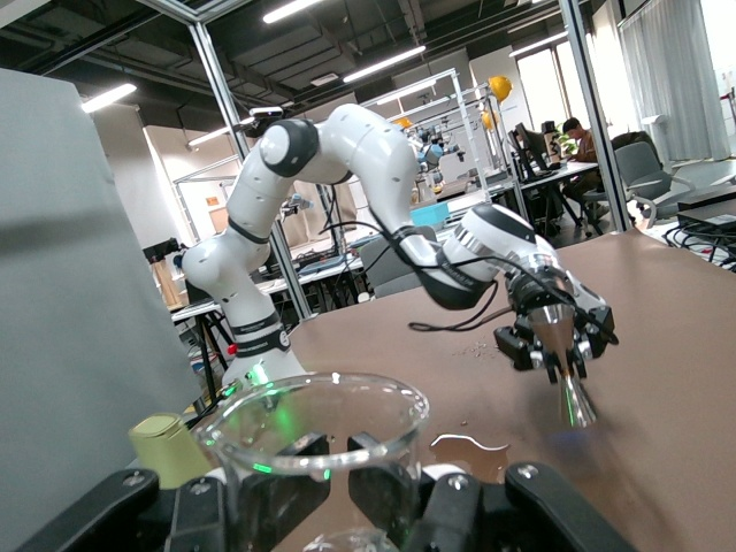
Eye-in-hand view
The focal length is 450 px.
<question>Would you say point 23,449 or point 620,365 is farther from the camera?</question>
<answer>point 23,449</answer>
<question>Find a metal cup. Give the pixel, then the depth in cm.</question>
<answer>572,390, 55.6 centimeters</answer>
